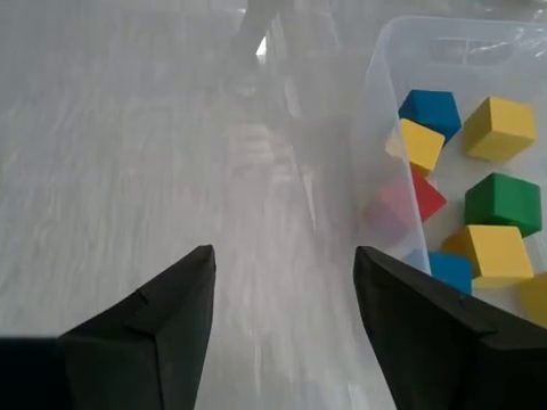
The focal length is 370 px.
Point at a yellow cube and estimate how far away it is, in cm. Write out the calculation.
Pixel: (499, 129)
Endpoints: (493, 161), (506, 101)
Size in the image = sqrt((506 - 493)^2 + (161 - 101)^2) = 61 px
Actual size: about 4.1 cm
Distance = focal length * actual size / size in the image = 370 * 4.1 / 61 = 24.9 cm
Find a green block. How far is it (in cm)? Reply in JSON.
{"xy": [504, 197], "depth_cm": 21.7}
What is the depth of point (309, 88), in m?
0.29
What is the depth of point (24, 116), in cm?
26.5
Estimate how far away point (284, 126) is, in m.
0.28
